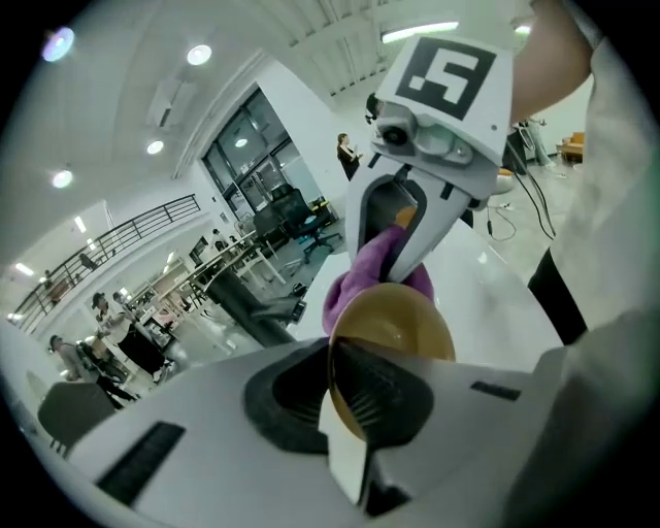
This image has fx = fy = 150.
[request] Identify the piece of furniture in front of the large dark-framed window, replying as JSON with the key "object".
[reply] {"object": "black office chair"}
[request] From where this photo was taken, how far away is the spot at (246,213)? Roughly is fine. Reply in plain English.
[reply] Somewhere near 4.5 metres.
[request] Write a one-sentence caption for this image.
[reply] Two grippers meet at a yellowish bowl in a busy, open indoor workspace.
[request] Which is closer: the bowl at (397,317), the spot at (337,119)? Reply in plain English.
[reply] The bowl at (397,317), I think.
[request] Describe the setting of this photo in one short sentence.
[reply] It is a bright, white-walled indoor workspace with desks, office chairs and a railing along one side.
